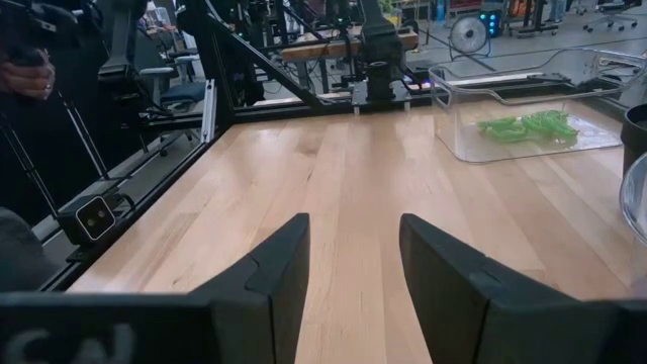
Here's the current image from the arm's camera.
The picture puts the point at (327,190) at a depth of 45.6 centimeters.
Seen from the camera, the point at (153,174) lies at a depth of 58.9 centimeters.
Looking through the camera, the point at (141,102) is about 82.1 centimeters away.
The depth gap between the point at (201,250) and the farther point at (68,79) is 238.0 centimeters.
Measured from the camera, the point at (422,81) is 79.5 centimeters away.
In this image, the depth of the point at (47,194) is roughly 245.2 centimeters.
